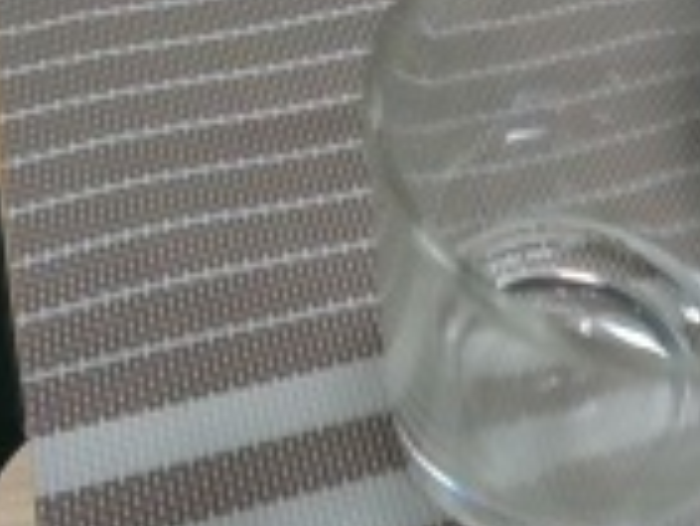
Based on this photo, what's the distance between the spot at pixel (x=215, y=414) and the spot at pixel (x=141, y=329)?
(A) 2.3 centimetres
(B) 11.0 centimetres
(C) 6.5 centimetres
(D) 3.9 centimetres
A
What is the depth value of the spot at pixel (x=86, y=17)?
(A) 12.1 centimetres
(B) 17.5 centimetres
(C) 25.4 centimetres
(D) 36.7 centimetres
C
Quick one: depth of the spot at pixel (x=141, y=329)?
(A) 21.1 centimetres
(B) 11.5 centimetres
(C) 38.7 centimetres
A
Estimate the camera's range to the spot at pixel (x=573, y=230).
(A) 85.0 centimetres
(B) 10.1 centimetres
(C) 20.5 centimetres
(D) 41.8 centimetres
C
Work out which of the spot at pixel (x=96, y=498) and the spot at pixel (x=305, y=161) is closer to the camera.
(A) the spot at pixel (x=96, y=498)
(B) the spot at pixel (x=305, y=161)
A
The spot at pixel (x=573, y=498) further away than the spot at pixel (x=215, y=414)?
(A) No
(B) Yes
A
Next, the distance between the spot at pixel (x=305, y=161) and the spot at pixel (x=573, y=498).
(A) 5.8 centimetres
(B) 10.2 centimetres
B
